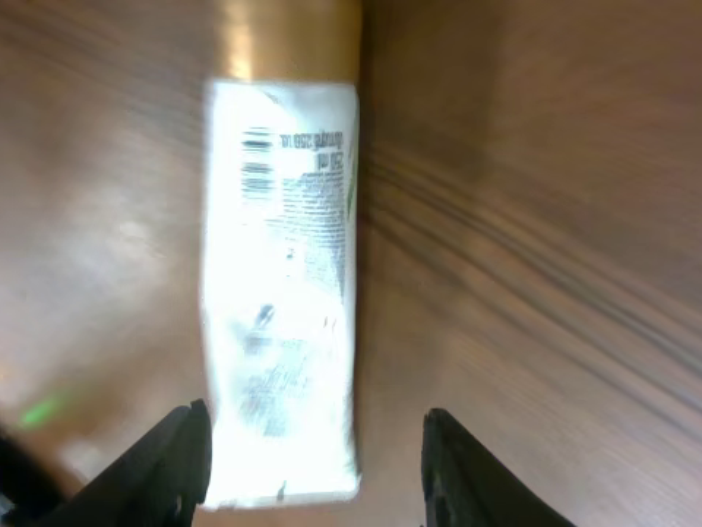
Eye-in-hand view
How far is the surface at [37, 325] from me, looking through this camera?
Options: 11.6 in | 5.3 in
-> 11.6 in
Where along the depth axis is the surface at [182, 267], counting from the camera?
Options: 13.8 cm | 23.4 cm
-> 23.4 cm
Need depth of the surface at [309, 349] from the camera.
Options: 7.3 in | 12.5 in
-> 7.3 in
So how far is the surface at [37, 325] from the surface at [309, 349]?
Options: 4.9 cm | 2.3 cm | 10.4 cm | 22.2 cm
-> 22.2 cm
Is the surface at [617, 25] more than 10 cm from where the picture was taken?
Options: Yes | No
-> Yes
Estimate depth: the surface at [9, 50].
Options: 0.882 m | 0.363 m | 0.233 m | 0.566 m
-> 0.233 m
